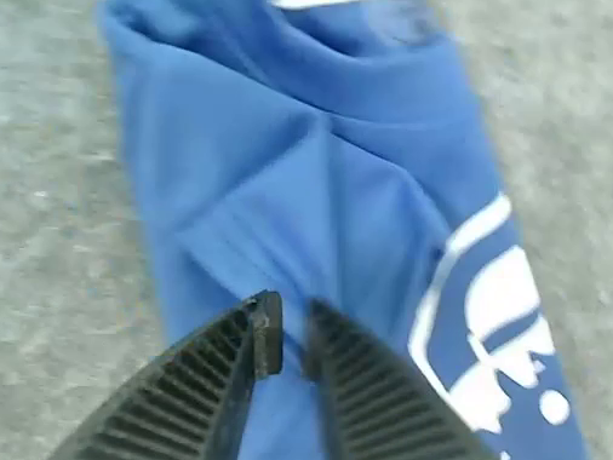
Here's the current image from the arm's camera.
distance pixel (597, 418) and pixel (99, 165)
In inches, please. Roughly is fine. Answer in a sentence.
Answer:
Pixel (99, 165) lies at a distance from pixel (597, 418) of about 8 inches.
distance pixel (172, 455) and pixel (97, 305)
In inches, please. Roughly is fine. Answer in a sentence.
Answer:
Pixel (97, 305) lies at a distance from pixel (172, 455) of about 4 inches.
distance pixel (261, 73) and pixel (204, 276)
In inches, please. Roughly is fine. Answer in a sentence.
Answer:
Pixel (204, 276) lies at a distance from pixel (261, 73) of about 2 inches.
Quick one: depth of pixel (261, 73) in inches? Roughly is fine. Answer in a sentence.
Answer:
The picture puts pixel (261, 73) at a depth of 6 inches.
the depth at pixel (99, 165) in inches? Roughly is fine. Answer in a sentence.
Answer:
Relative to the camera, pixel (99, 165) sits at a depth of 7 inches.
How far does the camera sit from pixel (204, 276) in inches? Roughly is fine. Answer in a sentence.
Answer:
Pixel (204, 276) is at a depth of 6 inches.
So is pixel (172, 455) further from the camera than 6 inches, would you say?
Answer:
no
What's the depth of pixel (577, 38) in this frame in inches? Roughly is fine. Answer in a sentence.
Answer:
The z-distance from the camera to pixel (577, 38) is 7 inches.
